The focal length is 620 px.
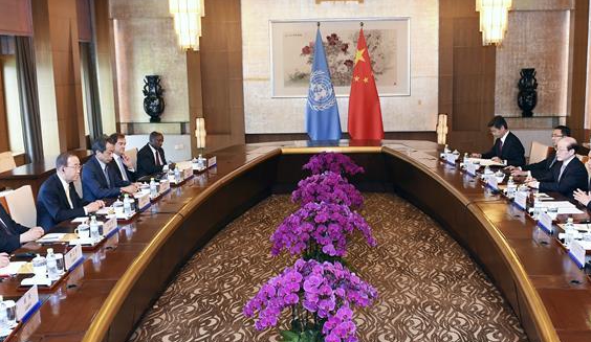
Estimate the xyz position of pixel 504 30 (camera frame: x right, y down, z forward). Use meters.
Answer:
(2.83, -1.90, 8.30)

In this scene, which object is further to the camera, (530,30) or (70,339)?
(530,30)

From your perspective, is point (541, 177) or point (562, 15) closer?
point (541, 177)

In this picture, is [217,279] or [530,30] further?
[530,30]

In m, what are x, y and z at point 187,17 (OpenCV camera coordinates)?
(-1.49, -2.12, 8.59)

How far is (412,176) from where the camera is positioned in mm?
7481

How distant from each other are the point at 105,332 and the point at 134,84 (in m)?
10.7

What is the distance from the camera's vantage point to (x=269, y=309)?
9.48 feet

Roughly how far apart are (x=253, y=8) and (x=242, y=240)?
5.78m

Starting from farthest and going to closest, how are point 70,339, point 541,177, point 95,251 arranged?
point 541,177
point 95,251
point 70,339

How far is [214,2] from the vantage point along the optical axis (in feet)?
35.8

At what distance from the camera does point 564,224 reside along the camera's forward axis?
4.24 meters

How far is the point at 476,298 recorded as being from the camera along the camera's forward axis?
466 cm

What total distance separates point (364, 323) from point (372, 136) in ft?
19.4

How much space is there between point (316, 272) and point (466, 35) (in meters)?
8.89

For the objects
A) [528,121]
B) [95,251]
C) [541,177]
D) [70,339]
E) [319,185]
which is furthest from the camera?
[528,121]

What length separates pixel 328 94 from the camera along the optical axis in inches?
382

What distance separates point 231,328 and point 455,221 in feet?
8.65

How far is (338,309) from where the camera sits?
2923mm

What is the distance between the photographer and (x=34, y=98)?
10341 millimetres

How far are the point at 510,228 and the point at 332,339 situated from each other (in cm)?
210

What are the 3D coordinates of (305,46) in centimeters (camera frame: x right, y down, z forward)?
(18, -220, 1097)

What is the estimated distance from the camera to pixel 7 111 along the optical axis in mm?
10697
